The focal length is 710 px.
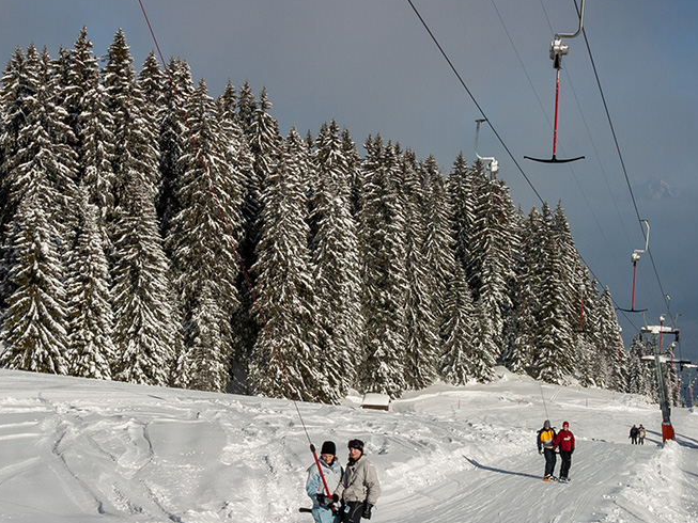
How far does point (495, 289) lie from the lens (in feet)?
198

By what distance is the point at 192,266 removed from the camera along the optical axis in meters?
41.6

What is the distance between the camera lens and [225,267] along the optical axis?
41.6m

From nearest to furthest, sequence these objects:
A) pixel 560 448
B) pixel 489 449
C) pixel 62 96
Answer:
1. pixel 560 448
2. pixel 489 449
3. pixel 62 96

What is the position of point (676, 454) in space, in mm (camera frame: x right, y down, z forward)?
(14734, 8681, 31124)

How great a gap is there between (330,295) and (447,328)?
57.1ft

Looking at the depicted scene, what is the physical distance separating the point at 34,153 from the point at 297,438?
95.7 ft

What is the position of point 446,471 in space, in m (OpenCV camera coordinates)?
(2.94, 6.34, 21.08)

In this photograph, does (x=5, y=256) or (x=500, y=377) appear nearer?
(x=5, y=256)

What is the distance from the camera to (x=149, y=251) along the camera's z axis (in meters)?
38.3

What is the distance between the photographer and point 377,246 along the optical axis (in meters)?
53.5

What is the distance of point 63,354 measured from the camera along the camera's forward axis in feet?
116

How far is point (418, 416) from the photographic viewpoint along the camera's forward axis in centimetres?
3323

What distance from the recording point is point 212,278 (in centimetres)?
4119

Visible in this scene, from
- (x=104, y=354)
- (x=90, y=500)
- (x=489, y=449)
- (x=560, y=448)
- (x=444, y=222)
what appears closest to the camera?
(x=90, y=500)

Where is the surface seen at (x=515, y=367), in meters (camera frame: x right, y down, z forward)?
(15.11, 9.63, 63.47)

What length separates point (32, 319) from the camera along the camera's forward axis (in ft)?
113

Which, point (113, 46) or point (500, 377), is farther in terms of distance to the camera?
point (500, 377)

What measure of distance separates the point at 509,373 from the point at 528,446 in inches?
1326

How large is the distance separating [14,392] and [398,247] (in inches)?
1381

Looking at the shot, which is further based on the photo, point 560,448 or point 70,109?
point 70,109

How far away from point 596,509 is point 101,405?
1380cm

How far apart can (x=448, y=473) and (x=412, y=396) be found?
33.0m
